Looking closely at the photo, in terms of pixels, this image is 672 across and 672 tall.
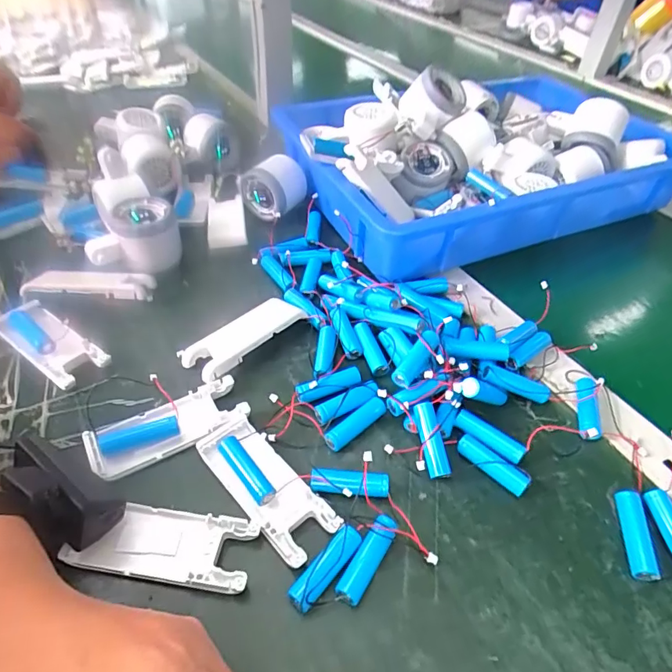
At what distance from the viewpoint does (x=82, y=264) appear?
0.430 metres

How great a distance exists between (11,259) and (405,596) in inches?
18.13

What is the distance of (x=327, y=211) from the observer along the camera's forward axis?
51.4 cm

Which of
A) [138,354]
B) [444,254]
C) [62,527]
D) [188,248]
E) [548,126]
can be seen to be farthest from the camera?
[548,126]

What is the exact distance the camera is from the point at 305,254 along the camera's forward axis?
18.11 inches

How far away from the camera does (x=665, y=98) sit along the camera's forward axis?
0.859m

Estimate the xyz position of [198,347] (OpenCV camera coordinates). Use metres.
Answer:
(-0.109, 0.009, 0.369)

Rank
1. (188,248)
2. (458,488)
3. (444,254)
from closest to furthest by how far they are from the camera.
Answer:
(458,488) → (444,254) → (188,248)

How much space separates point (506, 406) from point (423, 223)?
0.524ft

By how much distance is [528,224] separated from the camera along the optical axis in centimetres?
45.7

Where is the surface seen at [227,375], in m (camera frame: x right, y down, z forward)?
(-0.082, 0.030, 0.351)

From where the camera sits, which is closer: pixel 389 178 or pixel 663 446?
pixel 663 446

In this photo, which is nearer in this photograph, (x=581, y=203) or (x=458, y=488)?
(x=458, y=488)

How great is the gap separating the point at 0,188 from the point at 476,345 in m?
0.566

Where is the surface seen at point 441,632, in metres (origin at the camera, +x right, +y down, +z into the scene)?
(0.057, 0.161, 0.252)

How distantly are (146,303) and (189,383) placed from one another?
107 millimetres

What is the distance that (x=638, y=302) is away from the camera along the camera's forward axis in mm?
656

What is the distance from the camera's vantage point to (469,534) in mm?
290

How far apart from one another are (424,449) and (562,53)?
1098 mm

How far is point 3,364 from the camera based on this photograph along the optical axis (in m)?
0.367

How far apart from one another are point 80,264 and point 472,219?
358mm

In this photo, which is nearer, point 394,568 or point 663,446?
point 394,568

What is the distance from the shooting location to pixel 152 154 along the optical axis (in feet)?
1.722
